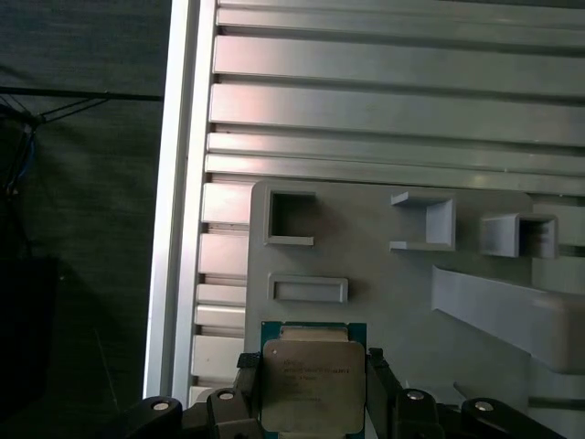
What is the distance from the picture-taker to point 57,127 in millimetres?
1160

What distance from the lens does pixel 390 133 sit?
287mm

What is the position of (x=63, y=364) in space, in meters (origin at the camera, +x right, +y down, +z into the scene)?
(-0.709, 0.440, 1.119)

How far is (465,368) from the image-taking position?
0.274m

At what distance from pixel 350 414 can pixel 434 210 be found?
0.165m

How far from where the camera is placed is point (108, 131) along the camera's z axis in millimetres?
1159

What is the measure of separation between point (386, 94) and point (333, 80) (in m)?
0.044

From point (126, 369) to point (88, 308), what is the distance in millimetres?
223

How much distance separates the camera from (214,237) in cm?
28.6

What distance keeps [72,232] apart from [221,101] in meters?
1.071

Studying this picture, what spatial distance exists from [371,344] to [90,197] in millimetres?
1131

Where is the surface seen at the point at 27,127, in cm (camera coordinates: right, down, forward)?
(-76.3, -27.8, 104.1)

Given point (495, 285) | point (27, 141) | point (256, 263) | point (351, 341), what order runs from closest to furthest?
point (351, 341) → point (495, 285) → point (256, 263) → point (27, 141)

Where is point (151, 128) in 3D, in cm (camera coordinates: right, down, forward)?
(-44.7, -30.3, 115.6)

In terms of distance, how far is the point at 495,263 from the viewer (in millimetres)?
277

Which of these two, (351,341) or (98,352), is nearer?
(351,341)

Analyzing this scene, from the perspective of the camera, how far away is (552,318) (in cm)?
14.0

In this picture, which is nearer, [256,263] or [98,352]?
[256,263]

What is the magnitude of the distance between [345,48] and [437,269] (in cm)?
18.8

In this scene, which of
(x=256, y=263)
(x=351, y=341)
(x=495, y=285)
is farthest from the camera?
(x=256, y=263)

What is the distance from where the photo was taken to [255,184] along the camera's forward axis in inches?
11.09

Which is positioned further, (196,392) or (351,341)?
(196,392)

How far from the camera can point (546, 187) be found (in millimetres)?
284
